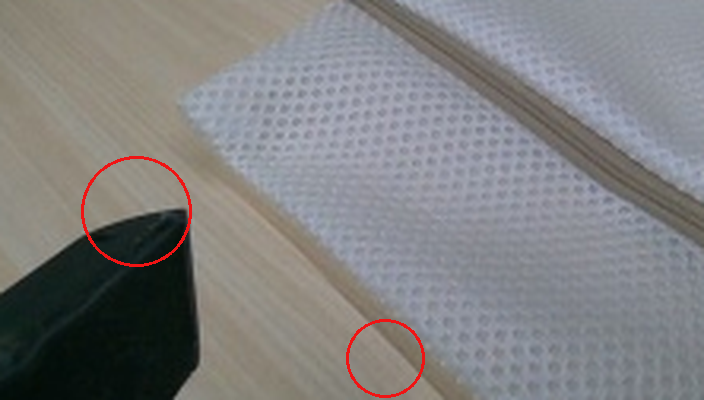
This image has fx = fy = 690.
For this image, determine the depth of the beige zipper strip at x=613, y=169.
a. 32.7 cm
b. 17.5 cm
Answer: b.
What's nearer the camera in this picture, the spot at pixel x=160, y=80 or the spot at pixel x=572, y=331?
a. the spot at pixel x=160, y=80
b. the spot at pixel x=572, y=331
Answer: b.
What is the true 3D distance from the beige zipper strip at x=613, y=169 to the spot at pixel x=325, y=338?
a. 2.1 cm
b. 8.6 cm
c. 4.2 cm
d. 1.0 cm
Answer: b.
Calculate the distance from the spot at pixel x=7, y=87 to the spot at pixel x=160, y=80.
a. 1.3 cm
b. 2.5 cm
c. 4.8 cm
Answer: c.
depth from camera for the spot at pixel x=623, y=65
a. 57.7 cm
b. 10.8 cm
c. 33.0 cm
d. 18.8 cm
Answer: d.
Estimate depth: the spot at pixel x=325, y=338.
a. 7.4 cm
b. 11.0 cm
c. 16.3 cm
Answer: c.
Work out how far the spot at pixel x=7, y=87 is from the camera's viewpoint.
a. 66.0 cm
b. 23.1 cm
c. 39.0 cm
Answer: b.
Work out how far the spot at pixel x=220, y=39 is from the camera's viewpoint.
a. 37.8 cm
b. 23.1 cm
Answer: b.
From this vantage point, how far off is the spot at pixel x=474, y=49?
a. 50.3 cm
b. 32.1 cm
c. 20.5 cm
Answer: c.
